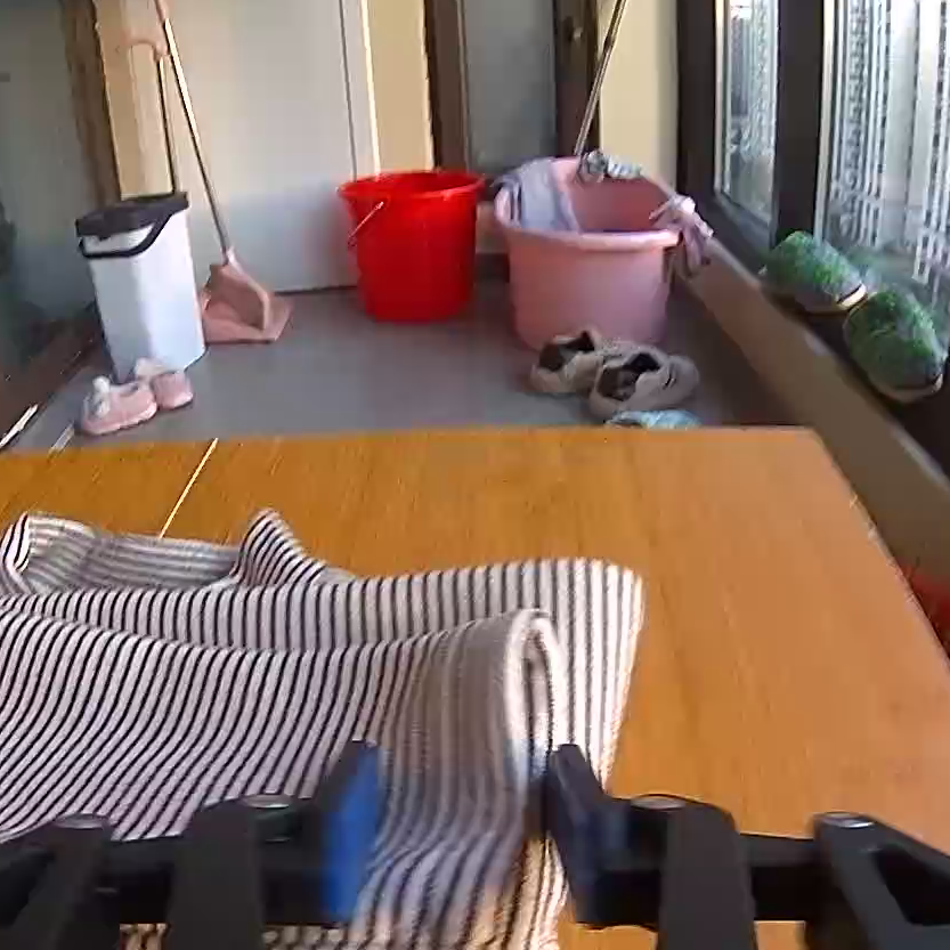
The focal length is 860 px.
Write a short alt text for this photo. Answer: Gripper handling striped cloth on a wooden table
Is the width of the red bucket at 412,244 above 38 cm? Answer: no
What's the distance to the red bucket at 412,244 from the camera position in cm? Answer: approximately 183 cm
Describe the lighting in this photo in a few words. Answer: Natural daylight from windows on the right
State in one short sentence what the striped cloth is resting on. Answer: The striped cloth is on a wooden table.
